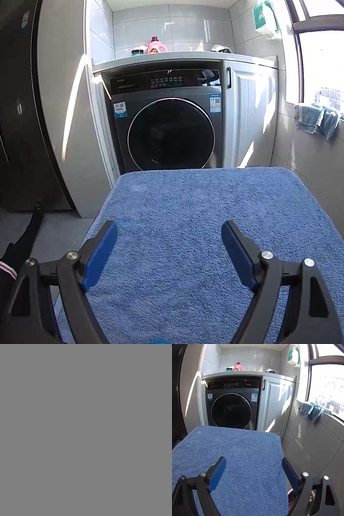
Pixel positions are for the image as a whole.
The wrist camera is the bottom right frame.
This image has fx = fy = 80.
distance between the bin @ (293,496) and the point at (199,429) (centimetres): 83.7
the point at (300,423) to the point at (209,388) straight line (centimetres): 107.1
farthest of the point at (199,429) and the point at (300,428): point at (300,428)
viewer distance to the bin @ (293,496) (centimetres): 39.6
